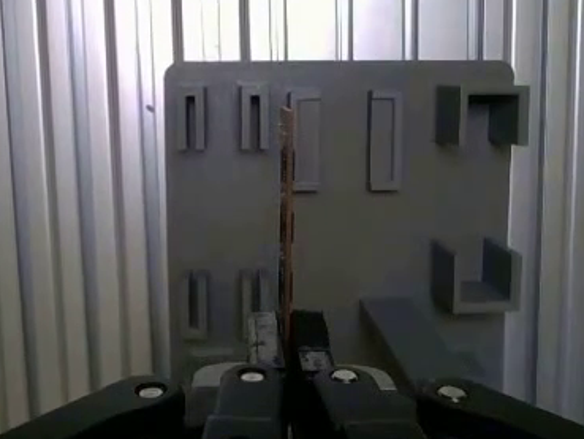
What distance separates the grey tray at pixel [336, 235] from the camera? A rough figure will do. Answer: 38 cm
Depth estimate for pixel [78, 301], please. A rough figure will do. Answer: 38 cm
what is distance of pixel [448, 48] to the camera
A rough figure will do. Answer: 37 cm
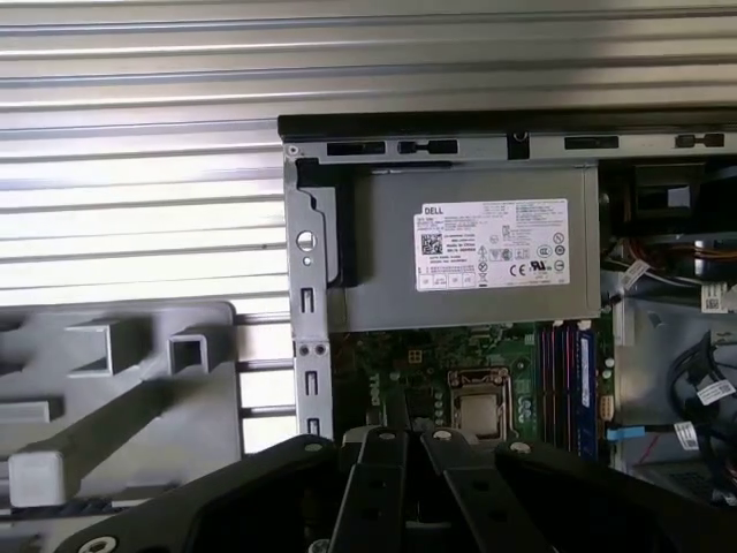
What distance separates pixel [57, 279] from the camera? A rough figure will do. Answer: 37 cm
Depth estimate for the processor socket at pixel [479, 403], please. A rough figure will do. Answer: 37 cm
what is distance of pixel [83, 106] to the camera
A rough figure will do. Answer: 36 cm
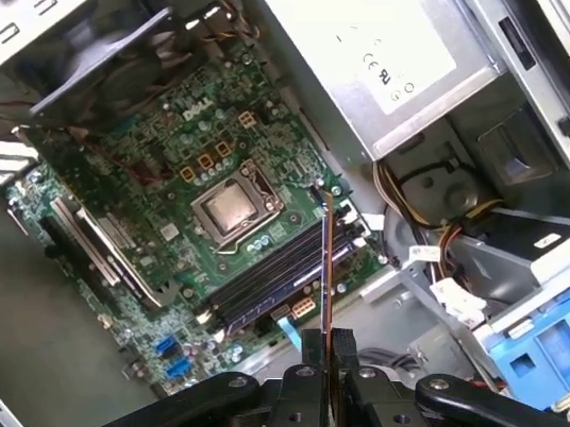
What distance separates the processor at pixel [232, 206] from the camera? A rough figure will do. Answer: 36 cm
Depth estimate for pixel [566, 96], please. A rough figure will do. Answer: 20 cm
what is distance of pixel [525, 395] to the camera
A rough figure will do. Answer: 21 cm
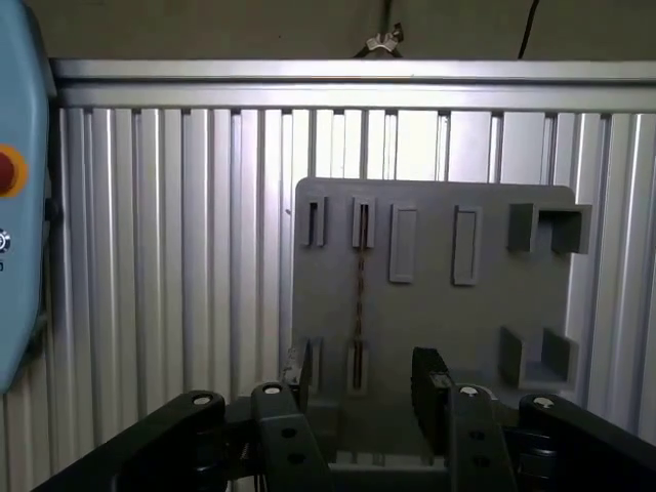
What distance separates the slatted aluminium table at pixel [173, 257] from the camera? A rough figure will do. Answer: 33 cm
Depth estimate for pixel [202, 465], please. A rough figure will do. Answer: 10 cm
what is distance of pixel [524, 392] to the camera
A rough figure will do. Answer: 31 cm
